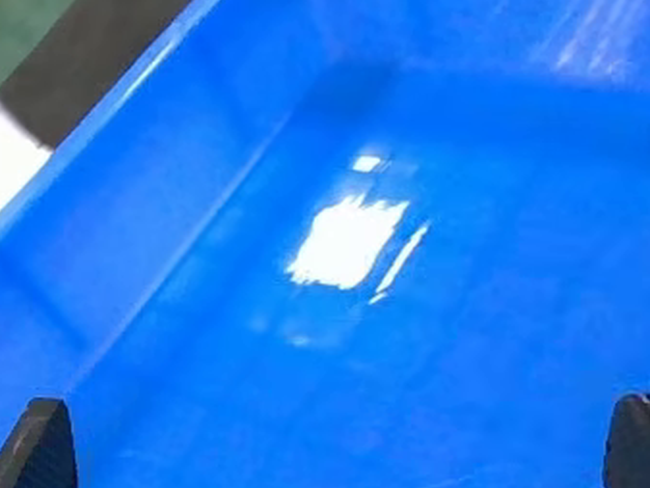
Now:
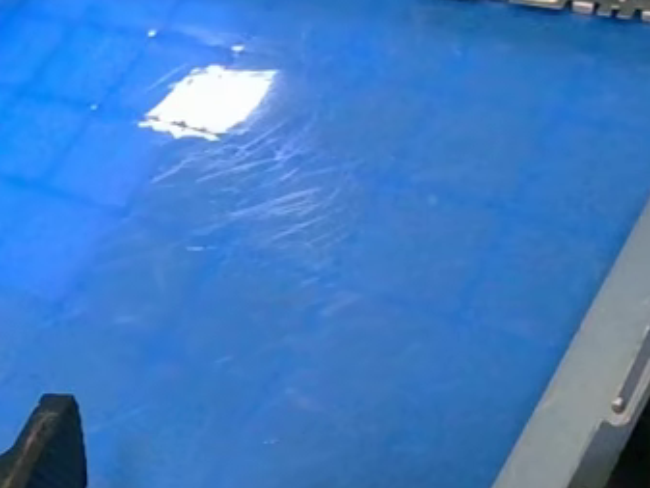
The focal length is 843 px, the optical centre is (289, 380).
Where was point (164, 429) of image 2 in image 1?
[514, 479]
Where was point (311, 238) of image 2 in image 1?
[613, 338]
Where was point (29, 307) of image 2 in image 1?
[384, 386]
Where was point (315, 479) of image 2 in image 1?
out of view
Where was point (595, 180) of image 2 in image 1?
out of view
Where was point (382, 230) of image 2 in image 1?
out of view
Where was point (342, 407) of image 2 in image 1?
out of view
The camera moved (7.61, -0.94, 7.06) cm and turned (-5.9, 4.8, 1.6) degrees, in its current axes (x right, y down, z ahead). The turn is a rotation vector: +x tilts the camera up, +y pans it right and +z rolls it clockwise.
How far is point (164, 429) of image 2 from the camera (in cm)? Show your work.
Same point in image 1: (514, 479)
Lens distortion: small
Corrected for the turn = (514, 479) rotated by (5.9, -4.8, -1.6) degrees = (440, 386)
Parallax in x = 440 - 164 = 276 px
Pixels from centre = 440 - 289 = 151 px
Depth = (focal length * move right - pixels from centre * move ahead) / parallax = (843 * 7.61 - 151 * 7.06) / 276 = (6415.23 - 1066.06) / 276 = 5349.17 / 276 = 19.4 cm
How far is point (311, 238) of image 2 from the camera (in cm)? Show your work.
Same point in image 1: (613, 338)
Lens distortion: small
Corrected for the turn = (613, 338) rotated by (5.9, -4.8, -1.6) degrees = (535, 245)
Parallax in x = 535 - 311 = 224 px
Pixels from centre = 535 - 289 = 246 px
Depth = (focal length * move right - pixels from centre * move ahead) / parallax = (843 * 7.61 - 246 * 7.06) / 224 = (6415.23 - 1736.76) / 224 = 4678.47 / 224 = 20.9 cm
